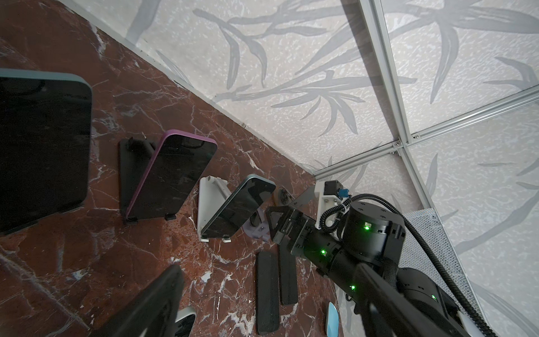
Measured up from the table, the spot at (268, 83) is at 5.1 in.
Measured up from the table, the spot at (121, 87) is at 0.0 in.
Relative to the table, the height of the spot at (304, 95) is 7.1 in.
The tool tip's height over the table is 10.3 in.
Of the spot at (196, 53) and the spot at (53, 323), the spot at (53, 323) is lower.
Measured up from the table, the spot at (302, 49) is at 9.5 in.
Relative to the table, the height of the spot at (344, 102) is 10.2 in.
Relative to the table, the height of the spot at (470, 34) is 21.5 in.
